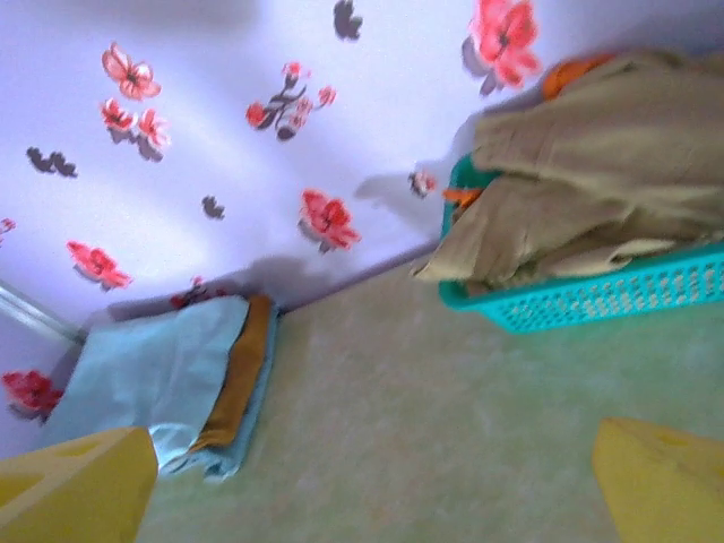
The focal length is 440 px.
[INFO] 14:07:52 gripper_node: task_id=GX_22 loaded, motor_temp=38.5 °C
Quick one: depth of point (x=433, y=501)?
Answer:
The camera is 41.9cm from point (x=433, y=501).
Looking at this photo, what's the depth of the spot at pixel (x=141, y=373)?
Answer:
Close to 71.8cm.
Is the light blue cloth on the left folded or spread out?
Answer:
The light blue cloth is folded.
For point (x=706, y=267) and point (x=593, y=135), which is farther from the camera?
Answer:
Looks like point (x=593, y=135).
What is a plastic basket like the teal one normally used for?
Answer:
Holding and carrying things such as laundry.
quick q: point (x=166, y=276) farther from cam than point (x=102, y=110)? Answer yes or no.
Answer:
yes
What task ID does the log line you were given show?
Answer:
GX_22
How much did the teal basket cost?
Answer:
I can't tell the basket's price from this photo.
